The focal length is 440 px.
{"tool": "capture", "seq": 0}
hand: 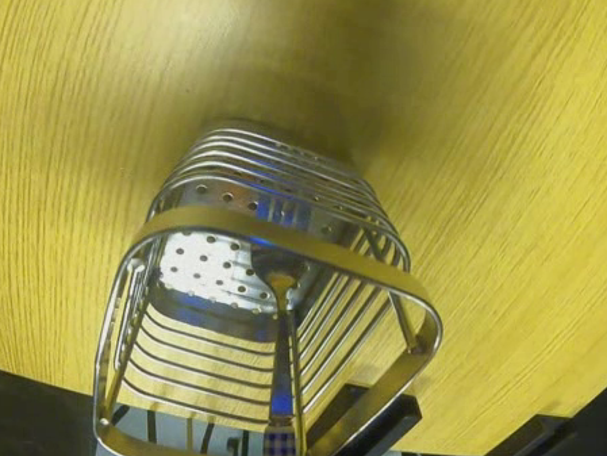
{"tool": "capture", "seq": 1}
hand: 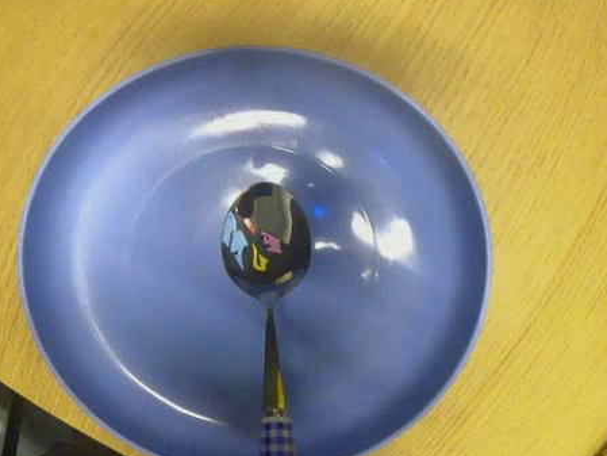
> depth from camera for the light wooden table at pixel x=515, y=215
20.7 centimetres.
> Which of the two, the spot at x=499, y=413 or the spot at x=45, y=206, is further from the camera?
The spot at x=499, y=413.
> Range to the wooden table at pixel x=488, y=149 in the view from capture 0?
18.3 centimetres.
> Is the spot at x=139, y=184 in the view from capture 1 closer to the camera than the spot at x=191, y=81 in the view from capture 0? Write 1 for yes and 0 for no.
0
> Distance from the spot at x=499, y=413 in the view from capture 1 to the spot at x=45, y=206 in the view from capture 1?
25.9 centimetres.
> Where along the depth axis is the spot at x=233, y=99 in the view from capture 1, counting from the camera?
18.8 centimetres.
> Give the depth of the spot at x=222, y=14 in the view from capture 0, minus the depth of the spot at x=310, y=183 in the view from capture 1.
-4.7 centimetres.
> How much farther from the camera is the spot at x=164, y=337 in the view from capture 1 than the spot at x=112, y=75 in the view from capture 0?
3.5 centimetres.
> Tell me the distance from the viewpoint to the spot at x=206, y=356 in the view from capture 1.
19.4 centimetres.
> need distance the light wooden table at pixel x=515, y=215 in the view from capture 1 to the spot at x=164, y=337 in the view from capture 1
18.5 centimetres.
